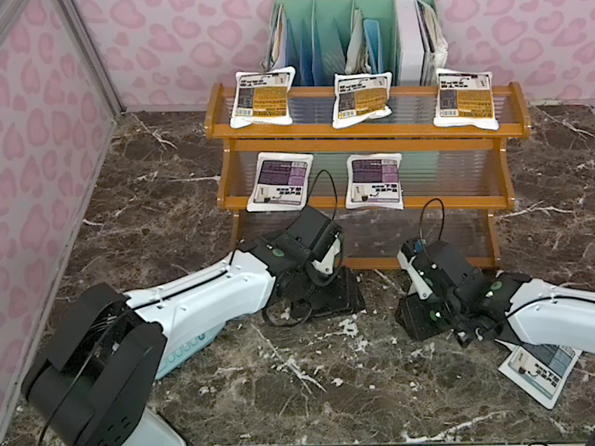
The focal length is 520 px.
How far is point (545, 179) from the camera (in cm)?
110.5
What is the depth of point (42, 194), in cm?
99.6
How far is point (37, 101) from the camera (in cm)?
98.9
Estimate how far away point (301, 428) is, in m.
0.801
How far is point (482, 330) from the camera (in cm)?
64.9
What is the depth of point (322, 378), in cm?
84.9
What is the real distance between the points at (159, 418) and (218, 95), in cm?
46.0
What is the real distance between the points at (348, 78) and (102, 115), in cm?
69.7
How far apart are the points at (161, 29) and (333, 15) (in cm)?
37.1
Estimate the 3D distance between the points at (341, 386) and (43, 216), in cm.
64.3
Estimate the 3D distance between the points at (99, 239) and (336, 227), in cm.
54.9
